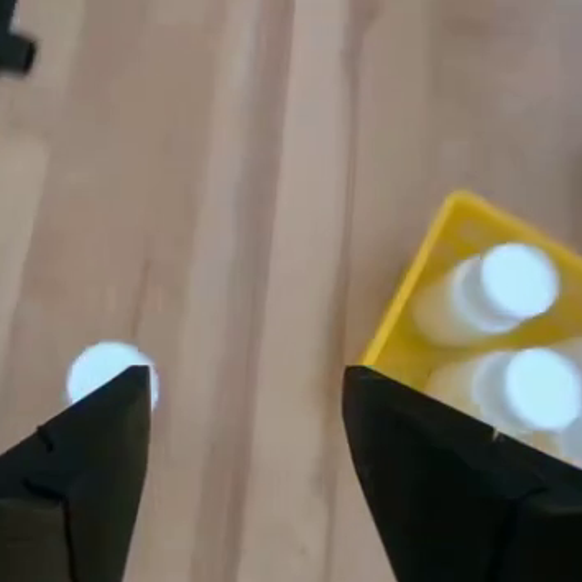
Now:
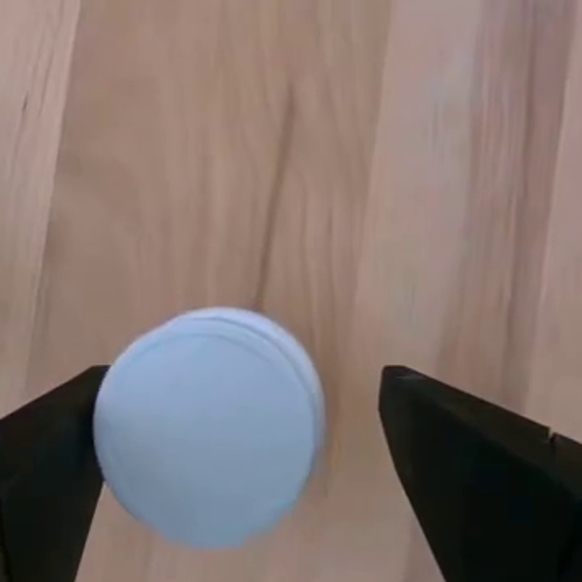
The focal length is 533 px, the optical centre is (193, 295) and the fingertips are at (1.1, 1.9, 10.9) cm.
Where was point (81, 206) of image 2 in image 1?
[33, 310]
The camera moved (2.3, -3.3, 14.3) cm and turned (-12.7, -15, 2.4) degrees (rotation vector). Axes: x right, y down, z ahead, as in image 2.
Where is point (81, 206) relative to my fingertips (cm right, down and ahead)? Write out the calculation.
Same point in image 1: (33, 310)
Lens distortion: small
With the camera's turn undone = (33, 310) rotated by (12.7, 15, -2.4) degrees = (174, 195)
Parallax in x = 174 - 81 = 93 px
Pixels from centre = 174 - 193 = -19 px
Depth = (focal length · move right - pixels from centre · move ahead) / parallax = (533 · 2.3 - (-19) · 14.3) / 93 = (1225.9 - (-271.7)) / 93 = 1497.6 / 93 = 16.1 cm
Right of the camera = (x - centre x) · depth / focal length = (81 - 193) · 16.1 / 533 = -3.4 cm
Down from the camera = (y - centre y) · depth / focal length = (206 - 295) · 16.1 / 533 = -2.7 cm
Offset = (right, down, depth) - fingertips = (-3.4, -2.7, 16.1) - (1.1, 1.9, 10.9) = (-4.5, -4.6, 5.2) cm
Is that point where the fingertips would close? no
